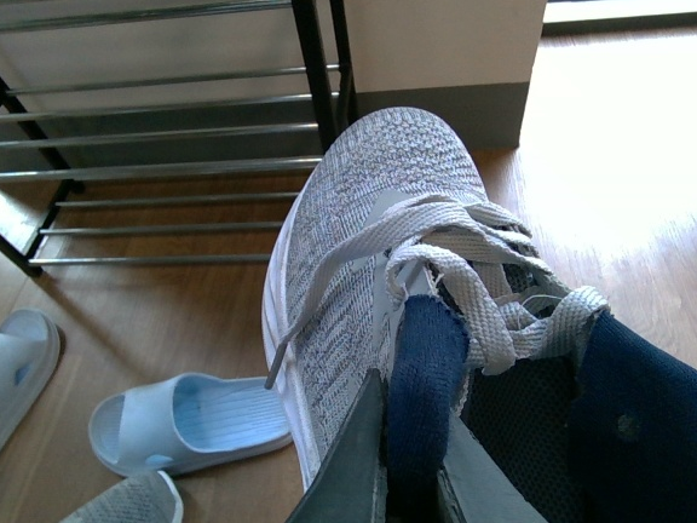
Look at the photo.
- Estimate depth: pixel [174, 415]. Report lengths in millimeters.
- 527 mm
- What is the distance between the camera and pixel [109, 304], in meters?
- 0.711 m
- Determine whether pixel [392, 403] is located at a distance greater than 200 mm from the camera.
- nope
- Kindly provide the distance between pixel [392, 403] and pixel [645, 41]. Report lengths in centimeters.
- 114.8 cm
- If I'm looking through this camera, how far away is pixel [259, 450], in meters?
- 0.529 m
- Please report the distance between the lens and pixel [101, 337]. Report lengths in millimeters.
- 675 mm
